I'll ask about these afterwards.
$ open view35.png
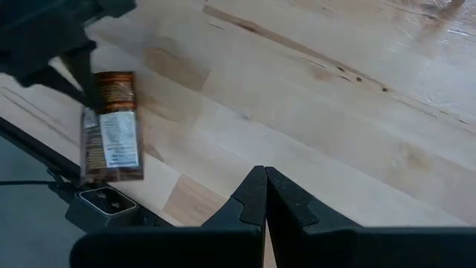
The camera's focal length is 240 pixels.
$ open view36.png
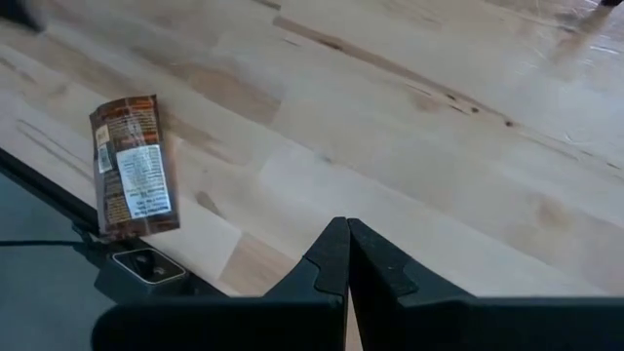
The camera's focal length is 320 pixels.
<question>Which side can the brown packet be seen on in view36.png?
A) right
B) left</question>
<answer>B</answer>
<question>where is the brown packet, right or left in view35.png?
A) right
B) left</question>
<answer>B</answer>
